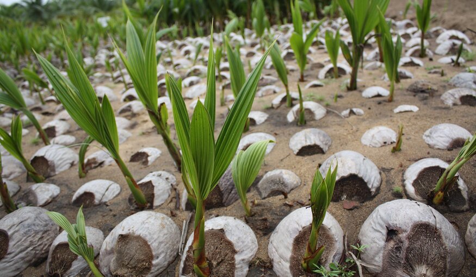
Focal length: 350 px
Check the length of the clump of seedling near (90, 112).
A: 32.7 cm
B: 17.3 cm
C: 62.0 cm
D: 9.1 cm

C: 62.0 cm

